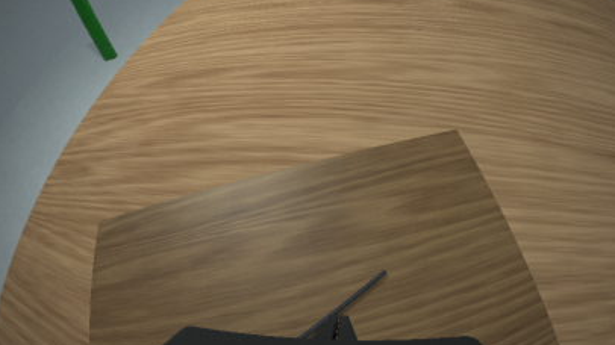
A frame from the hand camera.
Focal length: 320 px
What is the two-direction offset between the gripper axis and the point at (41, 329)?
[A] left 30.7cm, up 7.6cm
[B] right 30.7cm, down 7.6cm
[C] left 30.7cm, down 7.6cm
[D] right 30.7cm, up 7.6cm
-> [C]
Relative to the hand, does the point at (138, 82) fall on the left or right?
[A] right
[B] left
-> [B]
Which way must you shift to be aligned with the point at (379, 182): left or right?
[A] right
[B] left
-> [A]
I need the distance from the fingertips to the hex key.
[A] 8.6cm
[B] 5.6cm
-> [B]
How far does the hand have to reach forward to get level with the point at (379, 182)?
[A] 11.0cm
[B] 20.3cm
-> [A]
